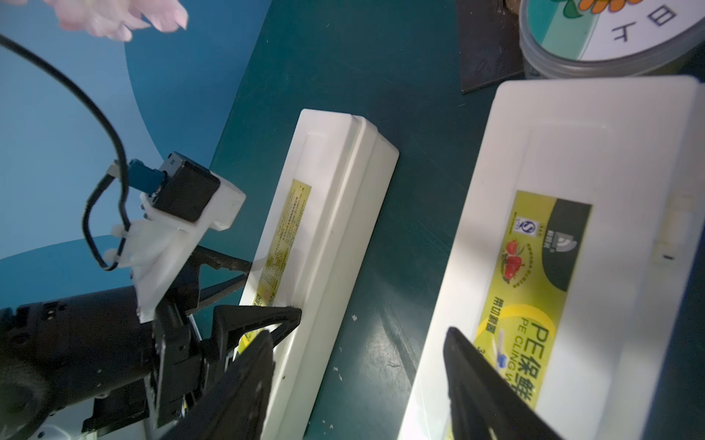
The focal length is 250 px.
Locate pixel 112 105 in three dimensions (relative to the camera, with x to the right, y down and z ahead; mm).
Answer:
(-469, -190, 483)

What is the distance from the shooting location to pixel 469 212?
0.143 m

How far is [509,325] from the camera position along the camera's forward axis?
12.3cm

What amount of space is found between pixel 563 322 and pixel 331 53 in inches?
15.82

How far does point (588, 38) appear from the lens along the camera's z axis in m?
0.126

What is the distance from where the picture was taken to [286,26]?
0.476 m

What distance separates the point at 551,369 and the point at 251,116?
0.549 m

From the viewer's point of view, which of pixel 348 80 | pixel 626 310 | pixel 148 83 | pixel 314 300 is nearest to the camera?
pixel 626 310

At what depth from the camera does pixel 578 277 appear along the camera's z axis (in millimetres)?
111

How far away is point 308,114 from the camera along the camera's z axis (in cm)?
25.3

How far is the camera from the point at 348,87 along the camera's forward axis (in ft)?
1.129

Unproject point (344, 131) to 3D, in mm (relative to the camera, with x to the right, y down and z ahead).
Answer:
(-6, -64, 216)

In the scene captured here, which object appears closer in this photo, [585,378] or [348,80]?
[585,378]

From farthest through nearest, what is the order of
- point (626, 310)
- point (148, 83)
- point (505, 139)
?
point (148, 83) → point (505, 139) → point (626, 310)

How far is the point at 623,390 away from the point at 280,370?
0.227 m

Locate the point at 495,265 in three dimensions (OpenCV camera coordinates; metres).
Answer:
(0.076, 0.028, 0.131)

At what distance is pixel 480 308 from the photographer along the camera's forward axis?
13.2 cm

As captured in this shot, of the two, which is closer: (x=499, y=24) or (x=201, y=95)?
(x=499, y=24)

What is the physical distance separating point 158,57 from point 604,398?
72.3 centimetres

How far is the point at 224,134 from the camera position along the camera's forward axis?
577 mm

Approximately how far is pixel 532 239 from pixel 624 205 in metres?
0.036

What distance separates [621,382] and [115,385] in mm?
272
